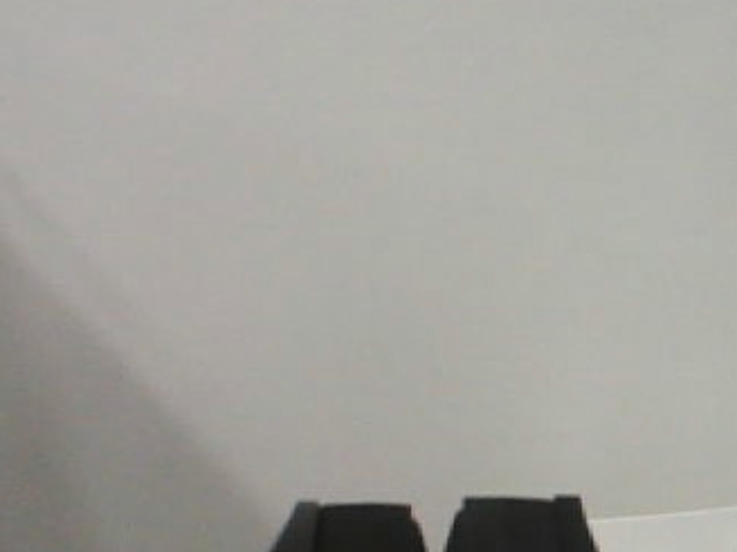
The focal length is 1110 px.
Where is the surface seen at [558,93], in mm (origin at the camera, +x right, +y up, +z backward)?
(137, 133, -802)

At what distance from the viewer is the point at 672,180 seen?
796 mm

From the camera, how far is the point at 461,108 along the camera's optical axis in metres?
0.81

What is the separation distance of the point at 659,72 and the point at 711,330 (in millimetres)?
192

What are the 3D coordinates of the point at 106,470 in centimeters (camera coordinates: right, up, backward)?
(-20.1, -15.0, -86.8)

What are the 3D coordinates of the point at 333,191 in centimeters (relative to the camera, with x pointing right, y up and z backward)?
(-2.6, 6.3, -82.8)

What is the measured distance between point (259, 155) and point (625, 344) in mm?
306

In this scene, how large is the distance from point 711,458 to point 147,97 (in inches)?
19.60

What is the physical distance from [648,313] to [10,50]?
20.16 inches

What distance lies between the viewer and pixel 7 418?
87.5 centimetres

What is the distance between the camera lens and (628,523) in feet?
2.50

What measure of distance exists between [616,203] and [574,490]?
0.22m

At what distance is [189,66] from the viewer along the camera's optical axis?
0.83 meters

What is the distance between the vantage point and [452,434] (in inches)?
32.74

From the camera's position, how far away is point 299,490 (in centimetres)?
84.0

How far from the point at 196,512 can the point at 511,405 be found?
0.26 meters

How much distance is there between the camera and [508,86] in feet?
2.64

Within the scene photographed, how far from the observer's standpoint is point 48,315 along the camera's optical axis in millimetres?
864
